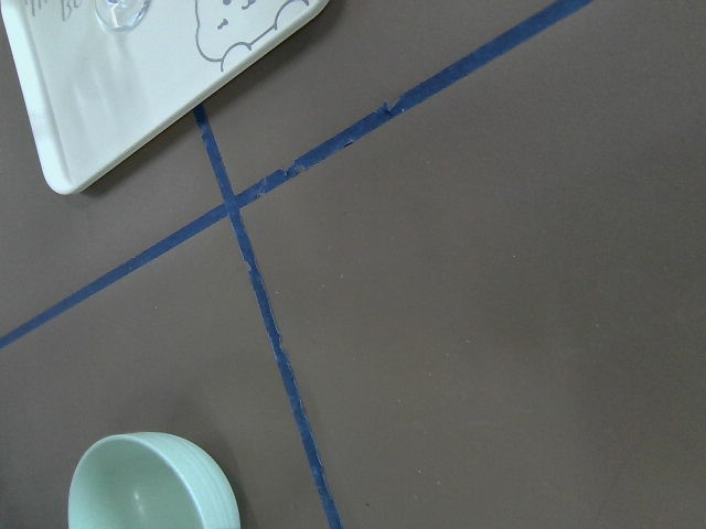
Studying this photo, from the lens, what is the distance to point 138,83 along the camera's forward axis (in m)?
0.39

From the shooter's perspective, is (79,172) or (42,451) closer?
(79,172)

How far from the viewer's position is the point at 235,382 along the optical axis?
35.7 centimetres

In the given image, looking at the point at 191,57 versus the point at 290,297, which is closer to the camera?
the point at 290,297

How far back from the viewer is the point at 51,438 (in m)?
0.46

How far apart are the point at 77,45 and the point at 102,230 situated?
0.521 feet

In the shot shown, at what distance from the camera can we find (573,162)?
9.98 inches

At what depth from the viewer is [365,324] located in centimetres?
30.9

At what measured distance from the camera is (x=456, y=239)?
282mm

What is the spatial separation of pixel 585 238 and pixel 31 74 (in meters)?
0.47

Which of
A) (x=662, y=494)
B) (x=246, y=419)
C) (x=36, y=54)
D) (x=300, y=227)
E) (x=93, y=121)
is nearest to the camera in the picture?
(x=662, y=494)

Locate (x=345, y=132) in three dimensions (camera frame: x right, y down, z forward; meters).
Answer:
(-0.005, -0.080, 0.312)

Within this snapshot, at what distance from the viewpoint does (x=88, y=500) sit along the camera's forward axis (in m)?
0.36

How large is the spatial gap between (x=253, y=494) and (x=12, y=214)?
352mm

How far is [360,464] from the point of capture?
0.31m

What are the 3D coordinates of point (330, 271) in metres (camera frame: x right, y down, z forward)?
(-0.015, 0.005, 0.319)

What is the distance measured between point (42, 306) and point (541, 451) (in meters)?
0.43

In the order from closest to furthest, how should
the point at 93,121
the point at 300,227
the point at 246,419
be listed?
the point at 300,227, the point at 246,419, the point at 93,121

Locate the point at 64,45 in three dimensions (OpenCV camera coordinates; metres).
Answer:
(-0.249, -0.187, 0.437)

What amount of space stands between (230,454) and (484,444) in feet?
0.60

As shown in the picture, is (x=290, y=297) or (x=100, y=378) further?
(x=100, y=378)

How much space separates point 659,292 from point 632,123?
0.264 ft

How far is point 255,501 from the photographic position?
1.151 feet
